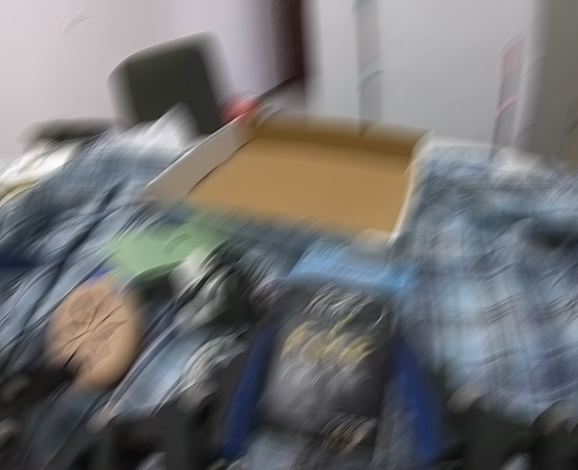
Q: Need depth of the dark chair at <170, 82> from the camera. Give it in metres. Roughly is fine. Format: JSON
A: {"estimate_m": 0.95}
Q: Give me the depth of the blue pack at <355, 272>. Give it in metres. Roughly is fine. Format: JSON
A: {"estimate_m": 0.20}
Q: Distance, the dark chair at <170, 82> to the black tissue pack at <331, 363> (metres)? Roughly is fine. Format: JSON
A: {"estimate_m": 1.10}
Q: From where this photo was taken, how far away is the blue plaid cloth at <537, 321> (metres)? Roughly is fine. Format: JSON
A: {"estimate_m": 0.17}
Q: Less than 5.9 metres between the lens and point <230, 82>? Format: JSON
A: {"estimate": true}
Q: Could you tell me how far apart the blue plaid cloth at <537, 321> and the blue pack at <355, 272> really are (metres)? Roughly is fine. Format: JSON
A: {"estimate_m": 0.14}
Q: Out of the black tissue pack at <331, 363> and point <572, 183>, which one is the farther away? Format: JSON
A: {"estimate": "point <572, 183>"}
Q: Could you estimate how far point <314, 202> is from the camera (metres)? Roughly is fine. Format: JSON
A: {"estimate_m": 0.31}
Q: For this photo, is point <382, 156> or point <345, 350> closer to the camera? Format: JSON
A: {"estimate": "point <345, 350>"}
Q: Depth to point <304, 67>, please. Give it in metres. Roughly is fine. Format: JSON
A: {"estimate_m": 3.72}
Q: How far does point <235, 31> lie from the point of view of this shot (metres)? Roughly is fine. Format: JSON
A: {"estimate_m": 2.71}
